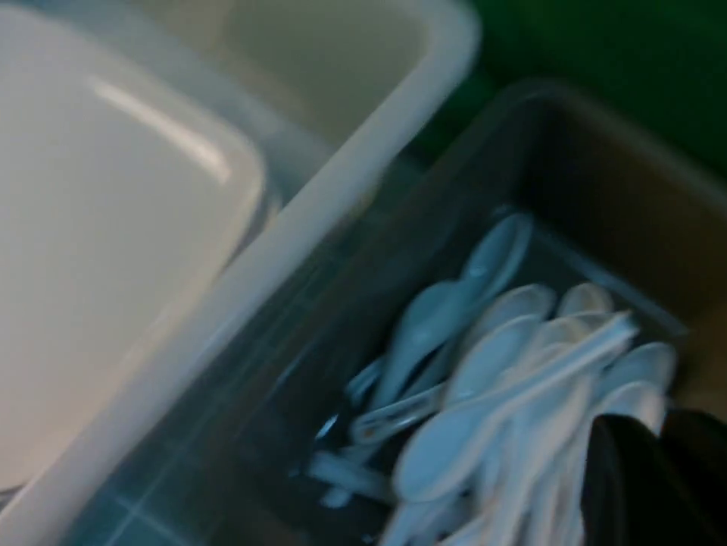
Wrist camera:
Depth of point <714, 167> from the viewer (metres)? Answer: 0.384 metres
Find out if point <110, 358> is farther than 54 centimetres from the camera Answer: No
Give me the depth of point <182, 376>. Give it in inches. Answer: 11.1 inches
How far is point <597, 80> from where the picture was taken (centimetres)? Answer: 38.5 centimetres
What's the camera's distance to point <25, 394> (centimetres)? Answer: 35.6 centimetres
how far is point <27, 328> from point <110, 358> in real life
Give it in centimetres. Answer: 5.0 centimetres
